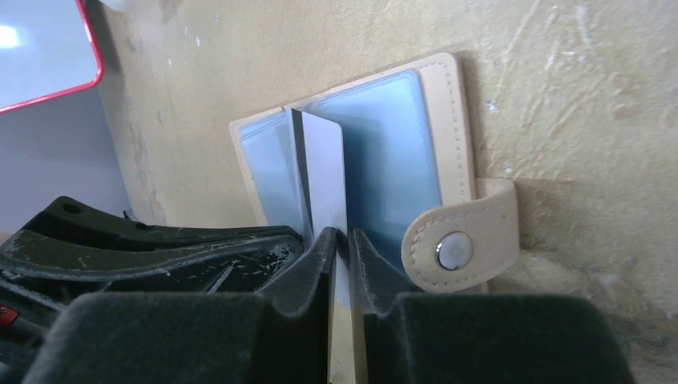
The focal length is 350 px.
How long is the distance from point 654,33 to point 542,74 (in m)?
0.023

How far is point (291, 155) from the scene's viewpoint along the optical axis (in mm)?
189

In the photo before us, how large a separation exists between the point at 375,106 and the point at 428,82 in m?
0.026

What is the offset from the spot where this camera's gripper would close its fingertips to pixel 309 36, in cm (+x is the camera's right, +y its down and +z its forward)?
(-1.5, -8.9, 0.8)

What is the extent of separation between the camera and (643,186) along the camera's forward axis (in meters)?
0.083

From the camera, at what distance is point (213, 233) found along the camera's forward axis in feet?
0.590

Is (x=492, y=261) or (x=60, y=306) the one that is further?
(x=60, y=306)

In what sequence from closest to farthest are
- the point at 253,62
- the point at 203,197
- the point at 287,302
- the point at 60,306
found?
the point at 287,302, the point at 60,306, the point at 253,62, the point at 203,197

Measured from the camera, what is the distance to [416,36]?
4.64 inches

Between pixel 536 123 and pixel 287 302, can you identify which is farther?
pixel 536 123

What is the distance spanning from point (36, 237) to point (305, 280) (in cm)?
13.3

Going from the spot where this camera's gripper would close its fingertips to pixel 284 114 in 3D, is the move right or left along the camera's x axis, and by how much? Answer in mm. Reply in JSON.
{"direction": "left", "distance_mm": 31}

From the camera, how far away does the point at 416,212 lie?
13.5cm

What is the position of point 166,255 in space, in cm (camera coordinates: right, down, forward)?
(-8.3, 2.7, 16.1)

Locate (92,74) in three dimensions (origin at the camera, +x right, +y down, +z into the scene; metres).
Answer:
(-0.312, -0.152, 0.423)

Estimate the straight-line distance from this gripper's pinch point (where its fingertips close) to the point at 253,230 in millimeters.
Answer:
58

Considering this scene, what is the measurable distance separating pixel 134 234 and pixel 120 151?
1.676ft

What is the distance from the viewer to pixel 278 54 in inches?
7.03

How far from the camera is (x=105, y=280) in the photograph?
5.68 inches

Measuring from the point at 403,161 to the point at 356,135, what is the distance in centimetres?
2.7

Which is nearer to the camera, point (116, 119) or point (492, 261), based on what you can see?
point (492, 261)

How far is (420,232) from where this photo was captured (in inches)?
3.23

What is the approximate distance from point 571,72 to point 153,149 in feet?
1.432

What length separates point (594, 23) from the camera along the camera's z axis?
82mm

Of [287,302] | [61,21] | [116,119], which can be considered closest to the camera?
[287,302]

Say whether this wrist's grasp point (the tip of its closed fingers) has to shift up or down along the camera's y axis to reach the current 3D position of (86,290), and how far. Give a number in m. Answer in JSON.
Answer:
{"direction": "down", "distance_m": 0.023}

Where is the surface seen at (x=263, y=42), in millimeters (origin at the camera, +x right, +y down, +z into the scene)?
(-44, -84, 187)
